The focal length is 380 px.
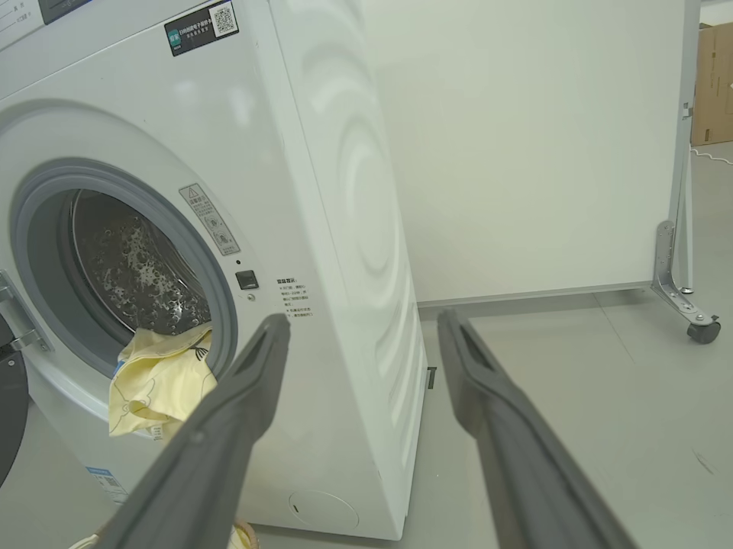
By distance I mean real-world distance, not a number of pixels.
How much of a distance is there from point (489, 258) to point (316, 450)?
0.721m

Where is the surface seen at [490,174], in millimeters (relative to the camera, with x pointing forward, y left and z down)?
(943, -312, -254)

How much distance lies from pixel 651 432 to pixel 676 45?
32.63 inches

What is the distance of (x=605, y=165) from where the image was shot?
904mm

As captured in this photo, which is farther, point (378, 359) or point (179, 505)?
point (378, 359)

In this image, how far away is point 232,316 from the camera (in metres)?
0.458

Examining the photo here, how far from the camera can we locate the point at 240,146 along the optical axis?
34.1 centimetres

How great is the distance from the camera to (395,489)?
0.558 meters

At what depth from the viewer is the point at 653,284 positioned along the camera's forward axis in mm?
982

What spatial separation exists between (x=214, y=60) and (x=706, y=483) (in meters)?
0.879

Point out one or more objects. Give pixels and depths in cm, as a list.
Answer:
- washing machine (336, 191): 42.9 cm

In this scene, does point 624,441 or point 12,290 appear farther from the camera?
point 624,441

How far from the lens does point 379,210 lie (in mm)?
594

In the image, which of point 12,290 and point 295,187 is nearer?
point 295,187

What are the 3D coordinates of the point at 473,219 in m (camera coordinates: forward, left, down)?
(0.992, -0.283, -0.145)

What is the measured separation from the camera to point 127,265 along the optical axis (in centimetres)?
60.2

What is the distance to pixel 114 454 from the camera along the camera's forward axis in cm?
63.1

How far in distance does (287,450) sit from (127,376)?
0.841 feet
